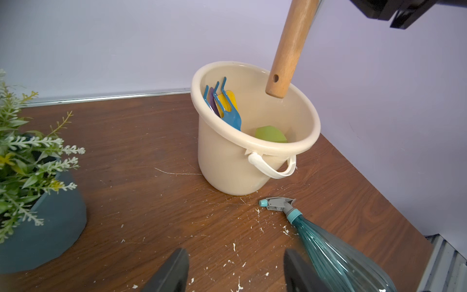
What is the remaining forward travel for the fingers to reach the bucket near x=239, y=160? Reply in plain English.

0.156 m along the approach axis.

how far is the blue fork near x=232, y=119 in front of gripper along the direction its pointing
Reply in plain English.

0.262 m forward.

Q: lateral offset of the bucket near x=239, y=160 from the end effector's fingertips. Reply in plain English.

For the bucket near x=239, y=160: 0.009 m right.

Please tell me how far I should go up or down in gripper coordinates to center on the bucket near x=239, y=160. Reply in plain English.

Go 0.029 m down.

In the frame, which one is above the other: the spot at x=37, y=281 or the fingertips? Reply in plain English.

In the frame, the fingertips are above the spot at x=37, y=281.

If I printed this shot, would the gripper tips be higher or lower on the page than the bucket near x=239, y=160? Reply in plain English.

In the shot, the gripper tips appear lower than the bucket near x=239, y=160.

